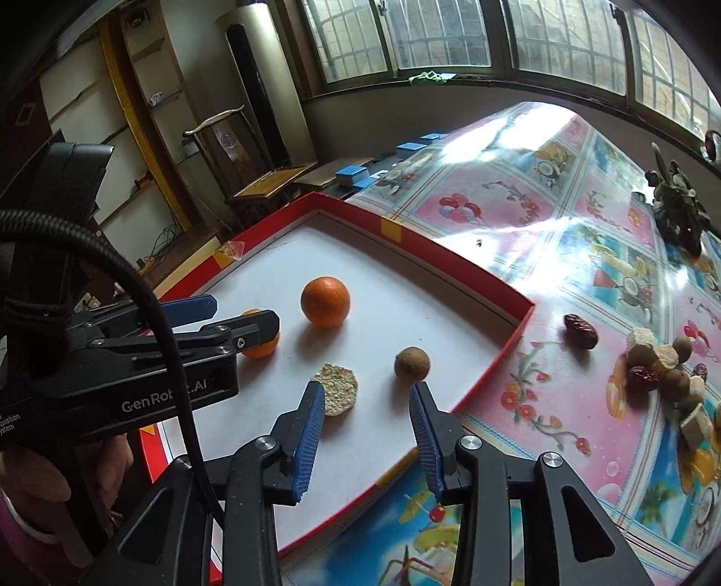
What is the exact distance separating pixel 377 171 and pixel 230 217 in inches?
62.69

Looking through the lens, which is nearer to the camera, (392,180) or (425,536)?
(425,536)

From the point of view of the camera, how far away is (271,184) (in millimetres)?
1295

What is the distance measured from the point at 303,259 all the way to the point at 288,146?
5.475 feet

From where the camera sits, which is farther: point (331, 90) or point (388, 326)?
point (331, 90)

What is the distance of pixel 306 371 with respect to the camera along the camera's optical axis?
0.182m

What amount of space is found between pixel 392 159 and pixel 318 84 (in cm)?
173.3

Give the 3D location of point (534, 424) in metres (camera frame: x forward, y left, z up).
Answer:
(0.134, -0.101, -0.061)

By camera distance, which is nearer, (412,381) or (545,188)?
(412,381)

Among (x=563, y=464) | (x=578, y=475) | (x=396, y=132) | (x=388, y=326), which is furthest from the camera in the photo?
(x=396, y=132)

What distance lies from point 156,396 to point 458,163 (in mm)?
360

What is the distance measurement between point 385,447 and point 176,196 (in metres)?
1.977

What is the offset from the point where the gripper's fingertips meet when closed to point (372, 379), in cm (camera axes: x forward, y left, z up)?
(4.1, -0.5, 0.0)

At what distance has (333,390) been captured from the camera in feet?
0.503

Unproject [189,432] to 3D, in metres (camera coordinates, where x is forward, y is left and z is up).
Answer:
(0.055, 0.042, -0.027)

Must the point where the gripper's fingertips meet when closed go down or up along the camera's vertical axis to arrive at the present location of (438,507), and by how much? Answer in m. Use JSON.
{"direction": "down", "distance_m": 0.062}

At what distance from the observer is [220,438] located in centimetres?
16.2

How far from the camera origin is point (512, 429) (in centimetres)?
13.6

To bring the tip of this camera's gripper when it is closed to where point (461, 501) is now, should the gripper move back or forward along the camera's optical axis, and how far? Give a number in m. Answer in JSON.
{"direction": "back", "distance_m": 0.066}

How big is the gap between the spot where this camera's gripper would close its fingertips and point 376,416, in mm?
33

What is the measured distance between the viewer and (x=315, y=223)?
297 millimetres

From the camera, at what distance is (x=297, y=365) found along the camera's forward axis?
0.186 meters

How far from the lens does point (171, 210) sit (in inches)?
56.69

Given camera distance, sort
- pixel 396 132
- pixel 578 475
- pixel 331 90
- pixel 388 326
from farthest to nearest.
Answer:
pixel 331 90, pixel 396 132, pixel 388 326, pixel 578 475

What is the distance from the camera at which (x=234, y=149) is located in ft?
4.132

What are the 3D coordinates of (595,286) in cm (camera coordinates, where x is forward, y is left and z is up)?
(17.9, -20.4, 3.0)

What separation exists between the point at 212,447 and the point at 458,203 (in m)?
0.322
